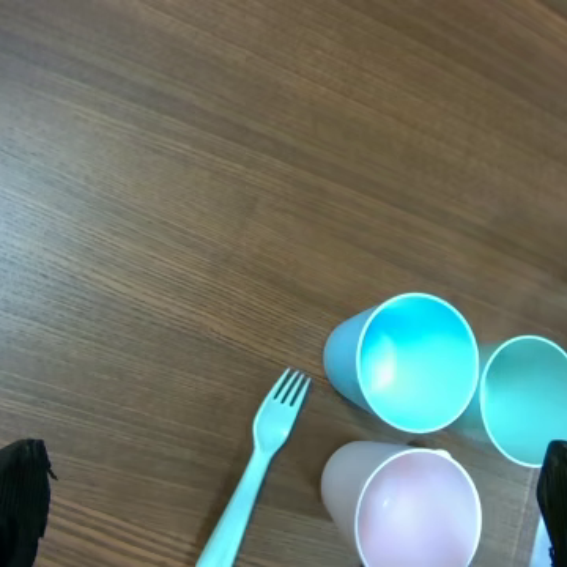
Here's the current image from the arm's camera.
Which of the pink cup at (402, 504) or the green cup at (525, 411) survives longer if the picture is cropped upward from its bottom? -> the green cup
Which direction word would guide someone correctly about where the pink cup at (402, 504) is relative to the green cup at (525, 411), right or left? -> left
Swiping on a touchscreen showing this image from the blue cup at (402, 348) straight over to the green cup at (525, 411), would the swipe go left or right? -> right
